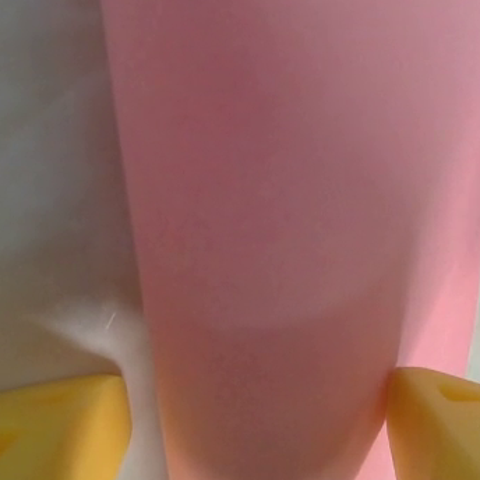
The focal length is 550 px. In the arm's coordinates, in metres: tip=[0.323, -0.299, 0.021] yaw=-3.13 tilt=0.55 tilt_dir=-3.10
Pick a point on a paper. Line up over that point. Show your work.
Paper: at (311, 130)
Spot straight below the gripper: (251, 390)
Error right in the image ≈ 0.012 m
Error up in the image ≈ 0.045 m
Image right, in the arm's axes = (cos(yaw), sin(yaw)) = (cos(-3.13), sin(-3.13)) = (-1.000, -0.012)
Image up, in the arm's axes = (-sin(yaw), cos(yaw)) = (0.012, -1.000)
Move = error right × image right + error up × image up = 0.012 × (-1.000, -0.012) + 0.045 × (0.012, -1.000) = (-0.011, -0.045) m
New position = tip + move = (0.323, -0.299) + (-0.011, -0.045) = (0.312, -0.344) m
Length of the move = √((-0.011)² + (-0.045)²) = 0.046 m
Lined up to begin with (within 0.02 m)? 0.046 ≥ 0.02, so no
